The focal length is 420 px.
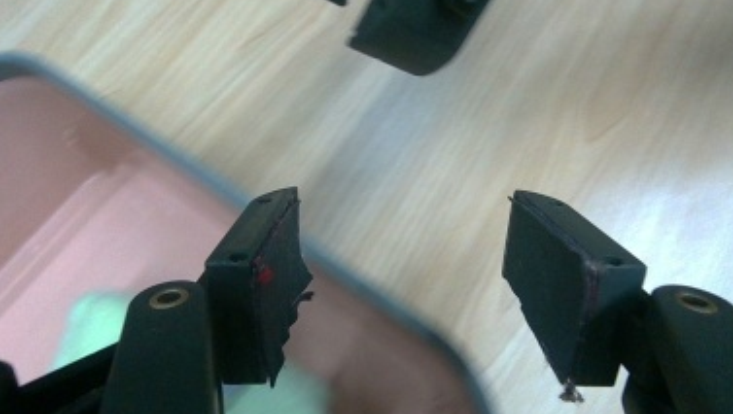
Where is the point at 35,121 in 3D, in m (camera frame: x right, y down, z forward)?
(-0.169, -0.044, 0.214)

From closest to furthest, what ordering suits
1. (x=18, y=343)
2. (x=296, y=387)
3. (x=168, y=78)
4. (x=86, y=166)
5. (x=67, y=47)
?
1. (x=296, y=387)
2. (x=18, y=343)
3. (x=86, y=166)
4. (x=168, y=78)
5. (x=67, y=47)

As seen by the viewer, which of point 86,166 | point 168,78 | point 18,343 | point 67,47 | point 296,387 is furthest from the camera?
point 67,47

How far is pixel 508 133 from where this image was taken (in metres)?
0.244

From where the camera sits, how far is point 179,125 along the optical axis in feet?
0.889

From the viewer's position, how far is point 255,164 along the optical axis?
25.4cm

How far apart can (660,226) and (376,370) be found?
16.2cm

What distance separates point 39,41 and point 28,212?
0.521 feet

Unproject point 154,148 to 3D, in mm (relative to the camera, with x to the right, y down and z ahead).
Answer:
(-84, -23, 166)

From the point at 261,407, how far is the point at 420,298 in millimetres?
92

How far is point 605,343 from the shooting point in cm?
6.5

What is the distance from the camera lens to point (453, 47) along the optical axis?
9.3 cm

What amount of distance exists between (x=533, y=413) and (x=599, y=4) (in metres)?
0.250

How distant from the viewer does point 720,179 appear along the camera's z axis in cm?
22.2

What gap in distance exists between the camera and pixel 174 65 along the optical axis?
29.1 cm

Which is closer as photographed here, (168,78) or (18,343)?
(18,343)

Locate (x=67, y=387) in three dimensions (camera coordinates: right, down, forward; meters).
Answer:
(-0.043, 0.026, 0.060)

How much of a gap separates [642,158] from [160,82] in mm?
303

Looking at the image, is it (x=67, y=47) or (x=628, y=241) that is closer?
(x=628, y=241)

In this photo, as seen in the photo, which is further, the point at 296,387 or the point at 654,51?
the point at 654,51

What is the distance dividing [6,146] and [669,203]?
342 mm

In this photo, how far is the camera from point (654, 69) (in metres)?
0.250

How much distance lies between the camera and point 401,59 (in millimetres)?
98
